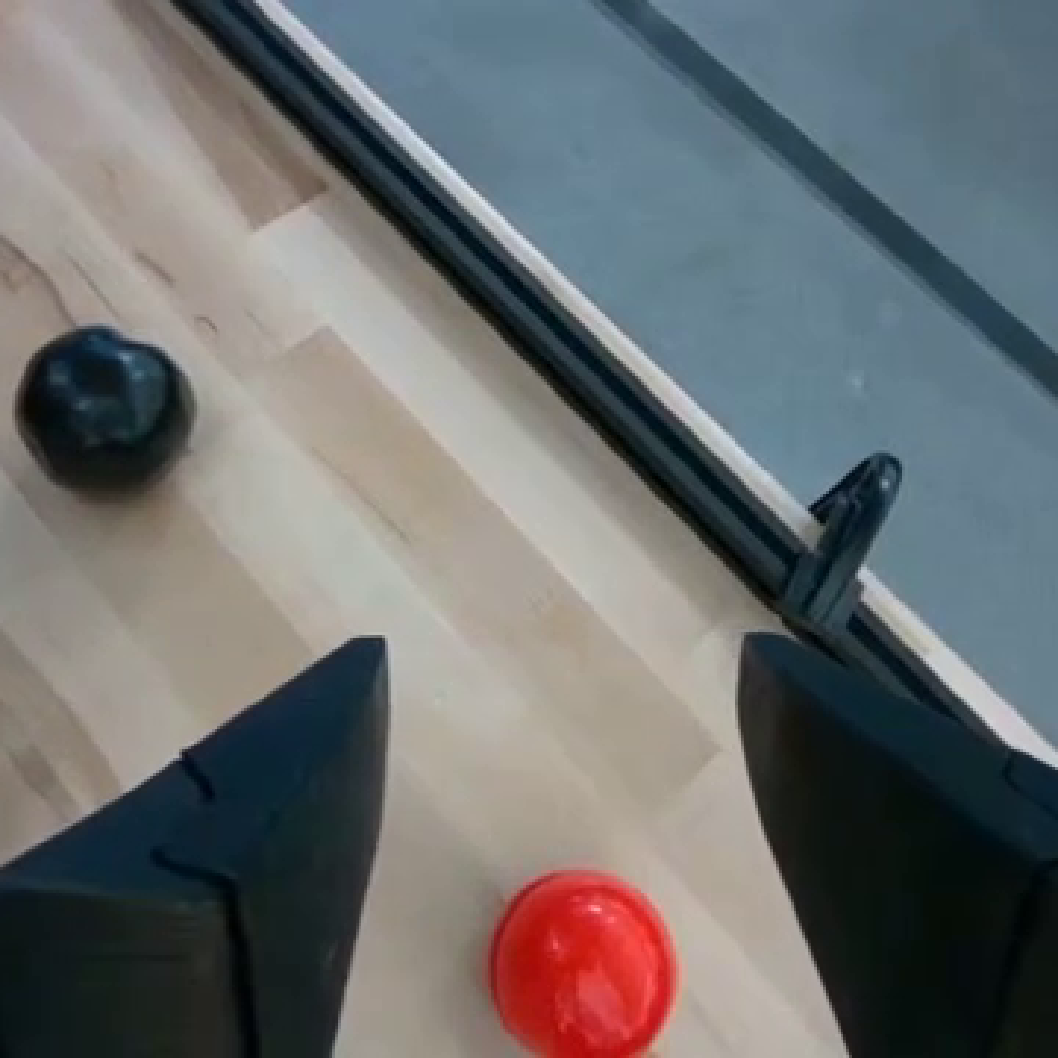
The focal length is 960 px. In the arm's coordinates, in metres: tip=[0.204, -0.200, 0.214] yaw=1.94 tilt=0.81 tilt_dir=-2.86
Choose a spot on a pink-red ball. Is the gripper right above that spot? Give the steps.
Pink-red ball: at (583, 965)
Where the gripper would land: (459, 876)
Error right in the image ≈ 0.033 m
Error up in the image ≈ -0.027 m
Image right, in the arm's axes = (cos(yaw), sin(yaw)) = (cos(1.94), sin(1.94)) = (-0.361, 0.933)
Image up, in the arm's axes = (-sin(yaw), cos(yaw)) = (-0.933, -0.361)
Move = error right · image right + error up · image up = 0.033 · (-0.361, 0.933) + (-0.027) · (-0.933, -0.361) = (0.013, 0.041) m
Goal = tip + move = (0.204, -0.200) + (0.013, 0.041) = (0.217, -0.159) m
Distance to move = √(0.013² + 0.041²) = 0.043 m
Lined up (within 0.02 m)? 0.043 ≥ 0.02, so no
